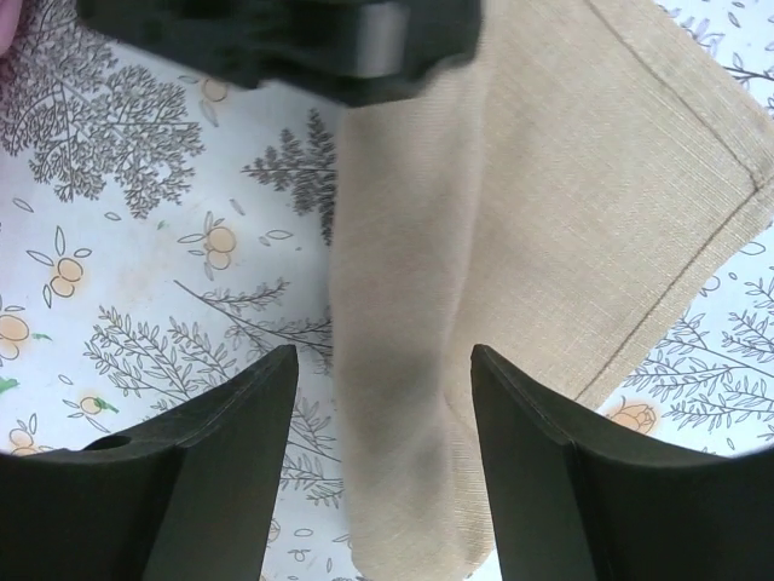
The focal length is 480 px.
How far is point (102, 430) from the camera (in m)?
0.202
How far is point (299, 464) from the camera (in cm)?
20.6
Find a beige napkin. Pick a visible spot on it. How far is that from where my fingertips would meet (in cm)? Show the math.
Where the fingertips would meet: at (383, 357), depth ≈ 14.9 cm
Beige napkin: at (538, 211), depth ≈ 17.5 cm
Forward = object depth − fingertip depth = 17.5 − 14.9 = 2.6 cm
Right of the fingertips ≈ 5.7 cm
Down from the fingertips ≈ -5.0 cm
Distance = √(forward² + right² + down²) = √(2.6² + 5.7² + (-5.0)²) = 8.0 cm
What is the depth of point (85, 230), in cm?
17.7
